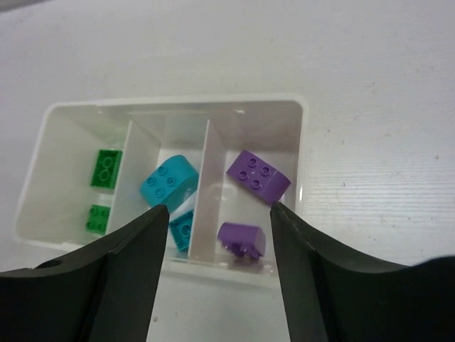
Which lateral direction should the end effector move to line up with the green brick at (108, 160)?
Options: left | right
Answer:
left
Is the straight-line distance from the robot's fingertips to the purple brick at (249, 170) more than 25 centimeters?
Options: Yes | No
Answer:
No
